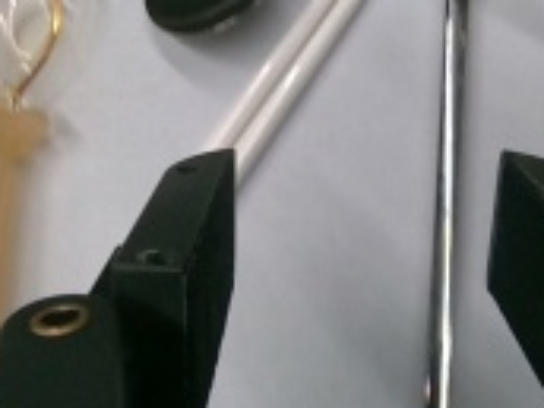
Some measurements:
[request] How far from the camera would you say the metal chopstick at (447, 153) is, in cm? Round it. Return JSON.
[reply] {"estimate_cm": 16}
[request] Has the white chopsticks at (324, 11) got more than 7 centimetres of space between it and the camera? Return JSON.
[reply] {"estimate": true}
[request] Figure out whether the spot at pixel (93, 49) or the spot at pixel (204, 248) is nearer the camera. Return JSON.
[reply] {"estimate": "spot at pixel (204, 248)"}
[request] In this picture, how far from the camera is the spot at pixel (238, 134), in cm? Round it. Return JSON.
[reply] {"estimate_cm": 17}
[request] i need the depth for the spot at pixel (295, 349)
(in cm) Round it. Return JSON.
[reply] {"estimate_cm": 15}
[request] how far away is the spot at pixel (74, 279) from the camera in this shot
(in cm) Round it. Return JSON.
[reply] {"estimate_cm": 16}
